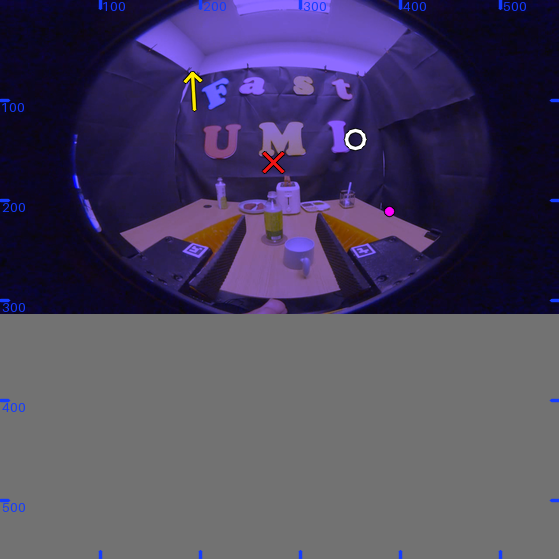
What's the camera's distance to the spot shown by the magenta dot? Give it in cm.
86.5 cm
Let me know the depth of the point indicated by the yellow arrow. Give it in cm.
102.0 cm
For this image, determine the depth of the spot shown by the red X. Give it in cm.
102.8 cm
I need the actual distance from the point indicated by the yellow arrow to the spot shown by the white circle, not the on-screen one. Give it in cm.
187.2 cm
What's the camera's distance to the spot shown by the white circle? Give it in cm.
106.2 cm
